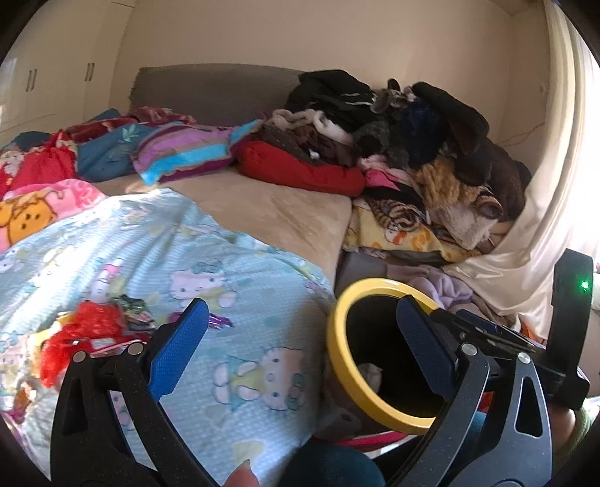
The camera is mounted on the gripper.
Q1. Estimate the extra distance from the camera to the spot at (322,53) compared with the spot at (405,373). Roughly is fine.
A1. Approximately 36 in

Q2. Which has the larger distance to the camera, the spot at (283,334) or the light-blue cat-print blanket located at (209,270)?
A2. The light-blue cat-print blanket located at (209,270)

Q3. Out of the spot at (327,373) and the spot at (450,295), which is closer in?
A3. The spot at (327,373)

Q4. Compute the depth of the spot at (479,238) in camera coordinates. Roughly is fine.
A4. Approximately 28 in

Q5. Please verify whether the lens is less than 60 in from the spot at (422,249). Write 1 for yes and 0 for no.
A5. 1

